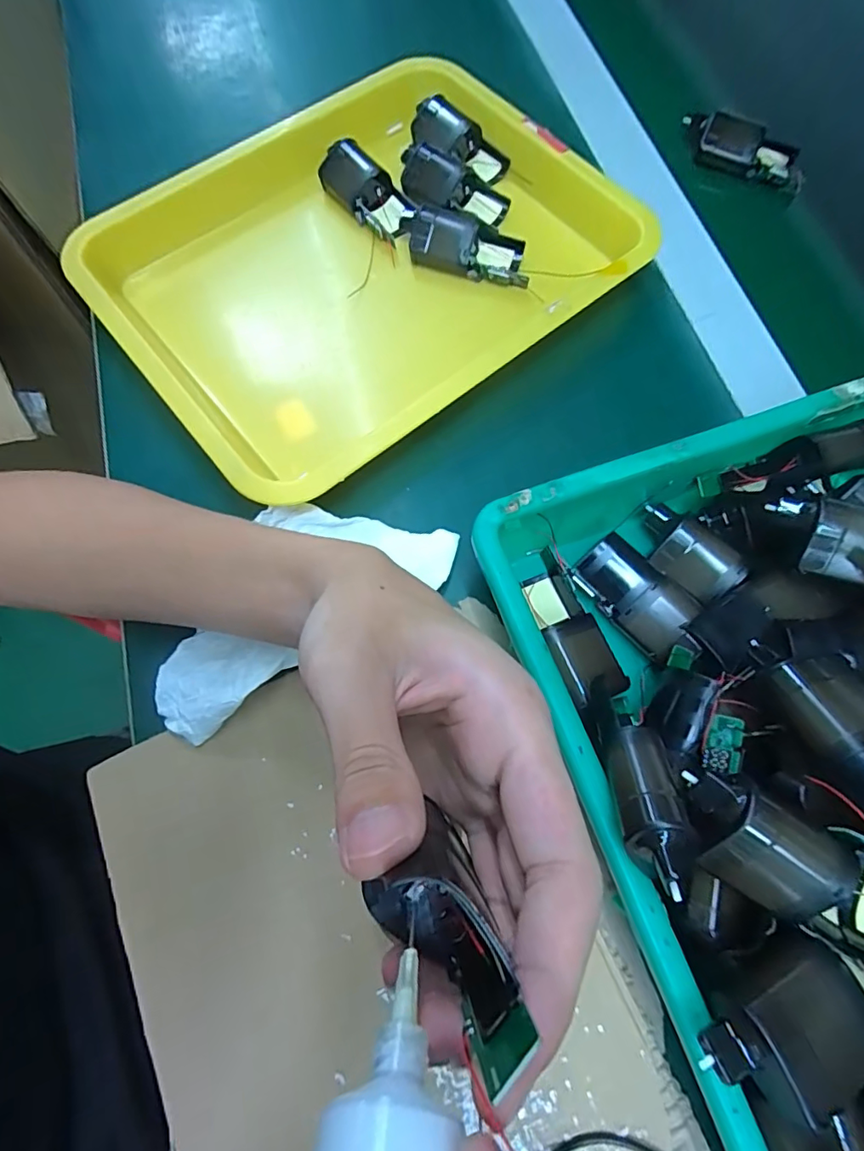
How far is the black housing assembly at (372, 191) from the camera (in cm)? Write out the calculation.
Edges: (325, 154), (407, 232)
Physical size: about 8.2 cm
Size in the image = sqrt((407 - 325)^2 + (232 - 154)^2) = 113 px
Focal length: about 530 px
Depth = focal length * physical size / size in the image = 530 * 8.2 / 113 = 38.5 cm
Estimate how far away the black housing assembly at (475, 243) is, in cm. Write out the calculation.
Edges: (408, 231), (522, 260)
Physical size: about 8.1 cm
Size in the image = sqrt((522 - 408)^2 + (260 - 231)^2) = 118 px
Depth = focal length * physical size / size in the image = 530 * 8.1 / 118 = 36.4 cm
